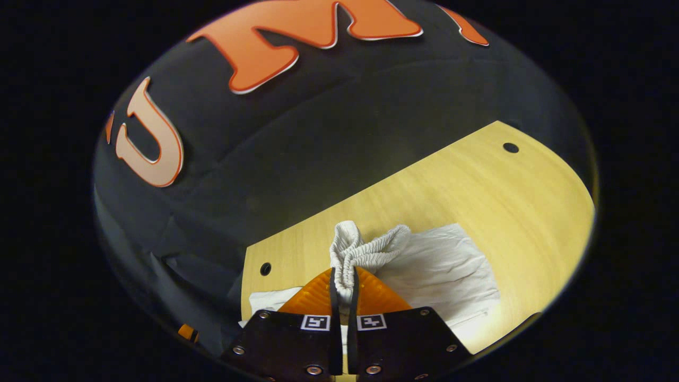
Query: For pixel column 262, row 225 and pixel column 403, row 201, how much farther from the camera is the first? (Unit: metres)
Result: 0.113
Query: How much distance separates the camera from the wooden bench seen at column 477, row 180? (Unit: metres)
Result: 0.246
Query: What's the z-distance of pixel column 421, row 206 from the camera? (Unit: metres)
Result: 0.288
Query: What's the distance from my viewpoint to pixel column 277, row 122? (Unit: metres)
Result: 0.276
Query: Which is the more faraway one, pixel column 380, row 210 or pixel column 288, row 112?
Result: pixel column 380, row 210
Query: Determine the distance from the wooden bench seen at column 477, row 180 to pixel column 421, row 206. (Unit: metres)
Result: 0.131
